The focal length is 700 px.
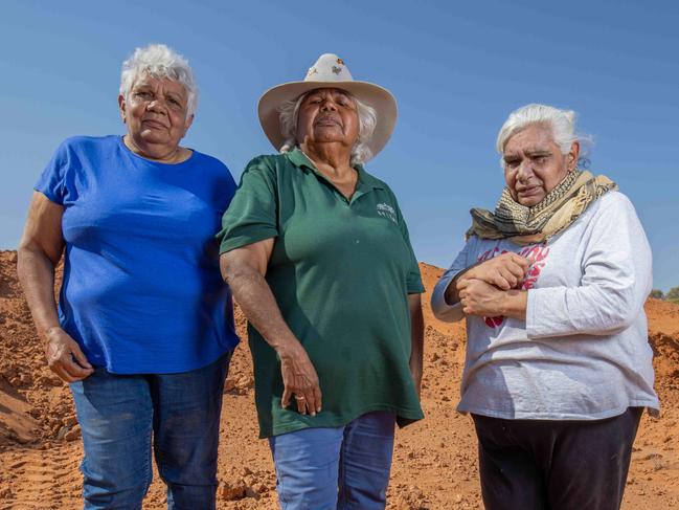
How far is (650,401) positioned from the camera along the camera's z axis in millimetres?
2742

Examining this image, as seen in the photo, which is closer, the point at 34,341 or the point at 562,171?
the point at 562,171

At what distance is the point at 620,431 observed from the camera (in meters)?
2.71

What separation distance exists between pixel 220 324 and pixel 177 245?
40 cm

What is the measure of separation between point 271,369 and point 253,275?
1.22 ft

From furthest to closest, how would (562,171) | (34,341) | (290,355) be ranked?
(34,341)
(562,171)
(290,355)

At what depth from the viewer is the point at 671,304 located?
15.9 metres

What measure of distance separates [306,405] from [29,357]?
823cm

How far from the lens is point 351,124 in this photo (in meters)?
3.08

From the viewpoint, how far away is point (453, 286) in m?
3.04

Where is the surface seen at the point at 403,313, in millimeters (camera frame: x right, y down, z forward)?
(263, 242, 2877)

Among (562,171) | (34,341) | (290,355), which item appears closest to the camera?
(290,355)

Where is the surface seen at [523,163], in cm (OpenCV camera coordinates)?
(78, -39, 297)

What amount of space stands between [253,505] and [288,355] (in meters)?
2.84

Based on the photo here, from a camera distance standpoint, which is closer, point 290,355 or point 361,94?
point 290,355

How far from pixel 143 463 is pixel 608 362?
1910 millimetres

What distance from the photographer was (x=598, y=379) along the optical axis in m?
2.66

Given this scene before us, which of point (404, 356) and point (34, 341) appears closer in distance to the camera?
point (404, 356)

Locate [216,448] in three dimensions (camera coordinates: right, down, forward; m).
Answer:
(-0.54, 0.84, 3.04)

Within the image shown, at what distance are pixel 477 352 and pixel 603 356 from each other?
49cm

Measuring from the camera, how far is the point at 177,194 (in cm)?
289

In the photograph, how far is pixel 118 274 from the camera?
9.11ft

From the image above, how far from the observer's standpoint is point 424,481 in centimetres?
577
